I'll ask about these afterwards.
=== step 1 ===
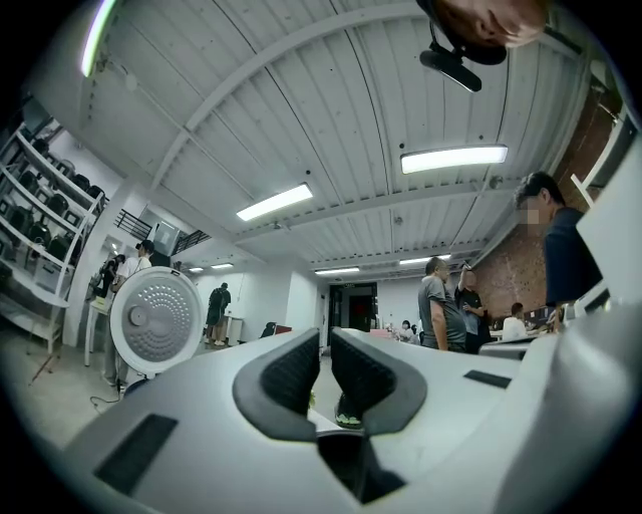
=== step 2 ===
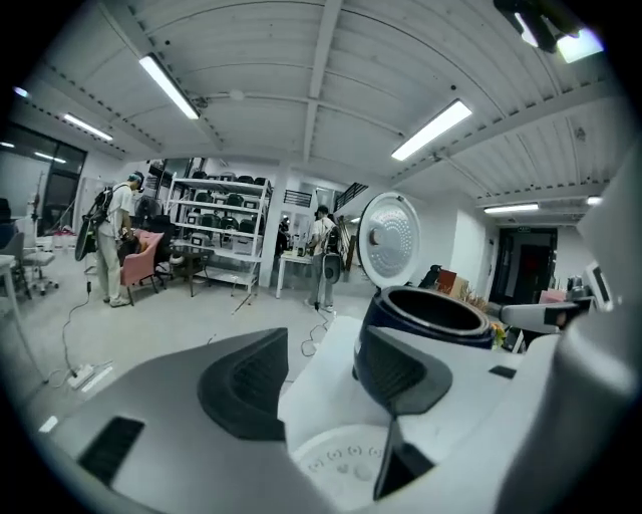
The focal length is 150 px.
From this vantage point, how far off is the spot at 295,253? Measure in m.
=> About 2.60 m.
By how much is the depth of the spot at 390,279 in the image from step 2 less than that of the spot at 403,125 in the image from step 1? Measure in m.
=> 0.75 m.
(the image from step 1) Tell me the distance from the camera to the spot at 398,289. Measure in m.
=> About 4.44 m.
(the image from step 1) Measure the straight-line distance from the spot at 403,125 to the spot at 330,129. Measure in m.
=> About 0.75 m.
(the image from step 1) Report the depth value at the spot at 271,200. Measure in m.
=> About 1.69 m.
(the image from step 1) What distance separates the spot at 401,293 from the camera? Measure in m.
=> About 4.36 m.
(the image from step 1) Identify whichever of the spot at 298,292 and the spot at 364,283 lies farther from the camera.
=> The spot at 364,283.
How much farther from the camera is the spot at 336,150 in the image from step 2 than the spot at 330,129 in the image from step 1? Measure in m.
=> 1.22 m.
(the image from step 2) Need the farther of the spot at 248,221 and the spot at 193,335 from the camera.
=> The spot at 248,221.
